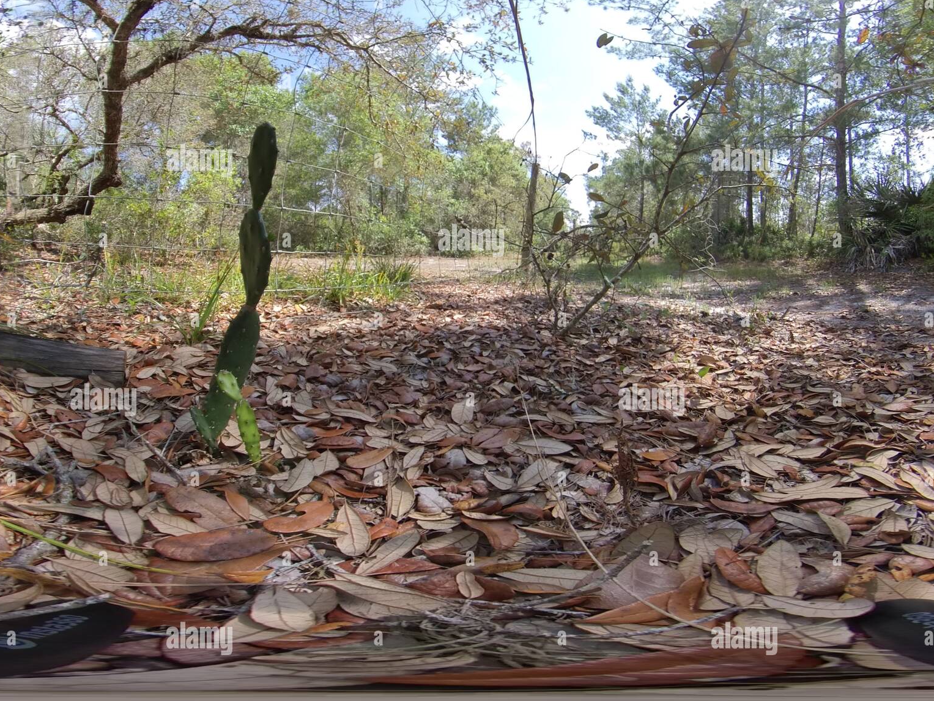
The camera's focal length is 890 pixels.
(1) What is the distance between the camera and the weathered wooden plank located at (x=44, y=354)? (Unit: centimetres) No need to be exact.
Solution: 146 cm
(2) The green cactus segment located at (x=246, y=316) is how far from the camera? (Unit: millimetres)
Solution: 1057 mm
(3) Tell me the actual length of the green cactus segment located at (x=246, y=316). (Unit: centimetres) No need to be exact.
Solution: 38 cm
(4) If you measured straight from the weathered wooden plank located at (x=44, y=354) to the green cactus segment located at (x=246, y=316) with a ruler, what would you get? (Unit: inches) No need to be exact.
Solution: 23 in
